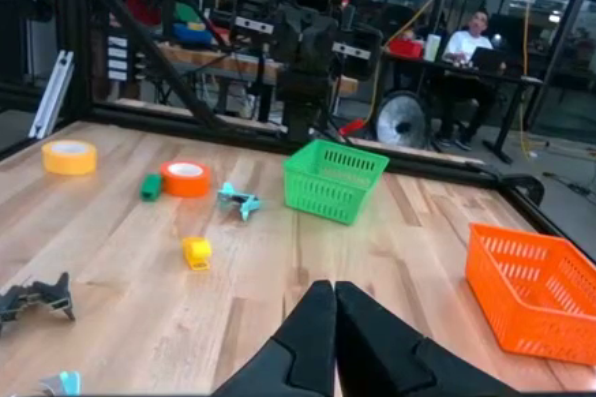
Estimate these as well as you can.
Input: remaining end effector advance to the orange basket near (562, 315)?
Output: 20.6 centimetres from the fingertips.
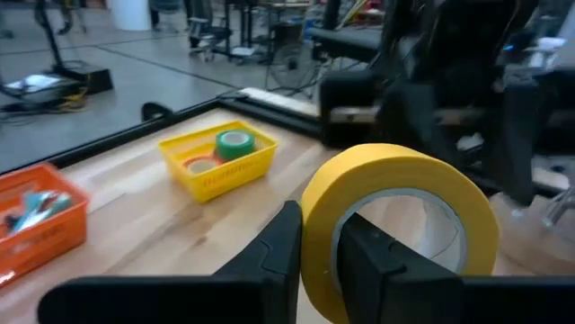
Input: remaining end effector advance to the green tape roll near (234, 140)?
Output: 34.8 centimetres from the fingertips.
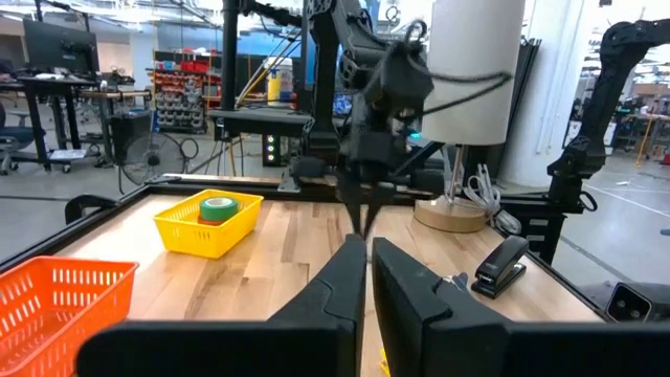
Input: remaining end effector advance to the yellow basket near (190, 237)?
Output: 32.4 centimetres from the fingertips.
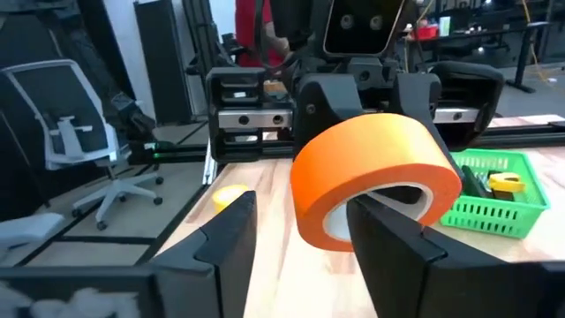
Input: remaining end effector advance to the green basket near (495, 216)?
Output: 19.6 centimetres from the fingertips.
